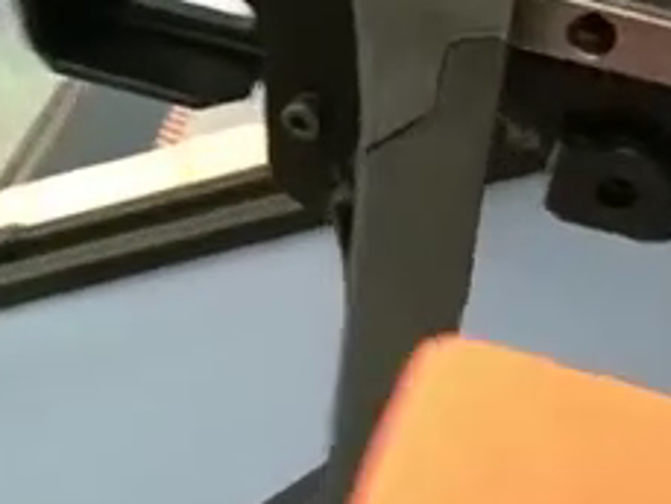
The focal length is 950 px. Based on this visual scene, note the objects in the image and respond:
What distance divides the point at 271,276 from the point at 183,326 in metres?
0.058

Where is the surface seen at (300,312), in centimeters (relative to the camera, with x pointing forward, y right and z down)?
(54.3, -1.7, 3.4)

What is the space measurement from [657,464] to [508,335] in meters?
0.417

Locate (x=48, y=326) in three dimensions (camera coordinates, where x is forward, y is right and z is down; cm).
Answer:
(61.6, -17.0, 4.7)

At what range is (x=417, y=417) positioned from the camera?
65 mm

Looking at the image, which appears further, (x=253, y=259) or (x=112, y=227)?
(x=112, y=227)

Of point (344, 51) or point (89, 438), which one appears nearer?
point (344, 51)

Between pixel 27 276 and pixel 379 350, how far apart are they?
59.3 centimetres

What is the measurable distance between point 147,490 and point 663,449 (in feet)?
1.411

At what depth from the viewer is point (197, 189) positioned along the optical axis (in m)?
0.682

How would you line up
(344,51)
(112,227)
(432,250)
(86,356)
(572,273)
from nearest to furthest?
1. (432,250)
2. (344,51)
3. (572,273)
4. (86,356)
5. (112,227)

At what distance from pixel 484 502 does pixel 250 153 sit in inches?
25.82

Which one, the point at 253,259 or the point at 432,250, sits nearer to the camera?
the point at 432,250

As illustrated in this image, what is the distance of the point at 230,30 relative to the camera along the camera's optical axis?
0.146m

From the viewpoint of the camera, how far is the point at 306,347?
0.516m

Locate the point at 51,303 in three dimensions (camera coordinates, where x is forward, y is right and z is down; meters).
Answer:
(0.638, -0.174, 0.034)

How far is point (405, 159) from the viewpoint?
9.3cm

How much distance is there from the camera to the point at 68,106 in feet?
11.215

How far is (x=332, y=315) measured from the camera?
0.533 meters

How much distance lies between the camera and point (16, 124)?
3.444 m

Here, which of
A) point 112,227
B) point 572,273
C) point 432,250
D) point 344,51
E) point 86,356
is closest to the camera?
point 432,250

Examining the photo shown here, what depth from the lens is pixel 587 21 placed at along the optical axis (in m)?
0.115
